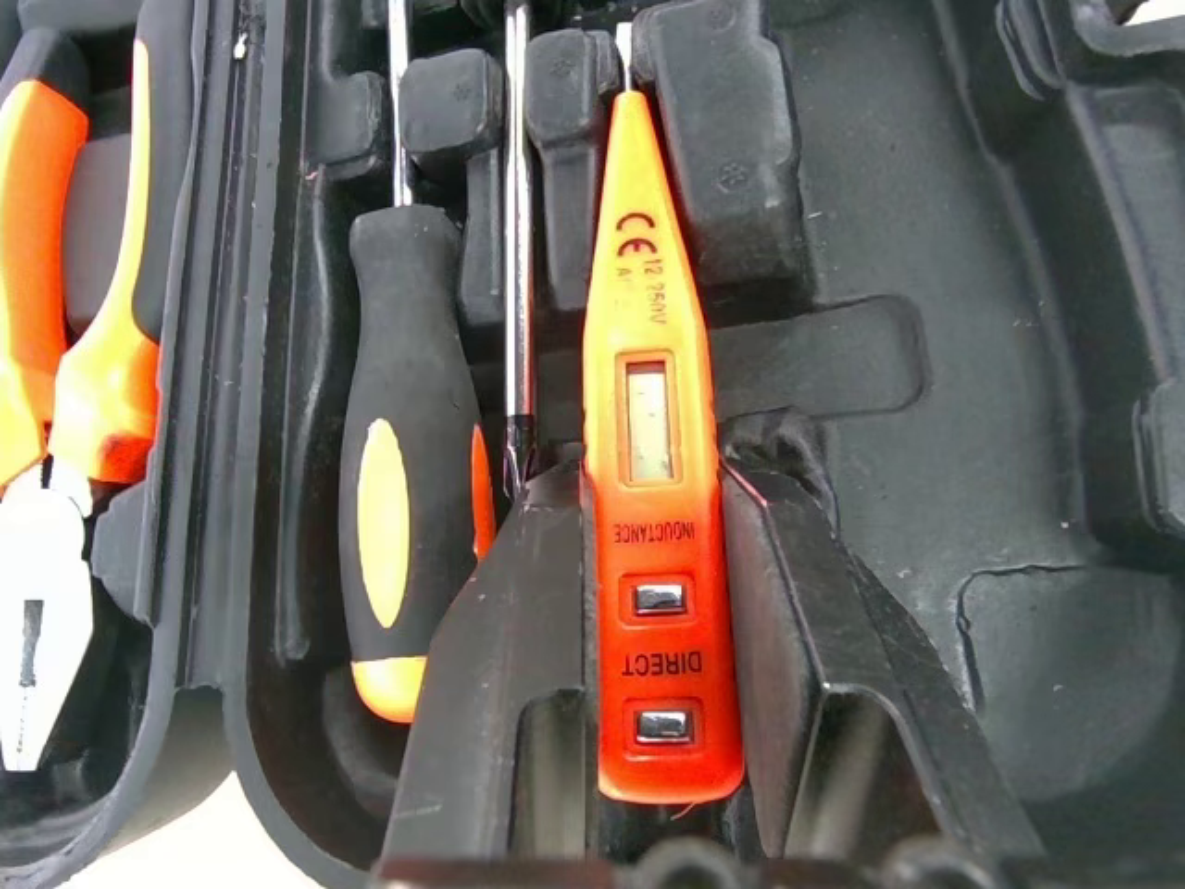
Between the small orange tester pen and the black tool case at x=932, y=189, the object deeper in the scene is the black tool case.
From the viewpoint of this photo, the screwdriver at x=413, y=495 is 107 mm away.
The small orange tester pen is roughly 16 mm across.
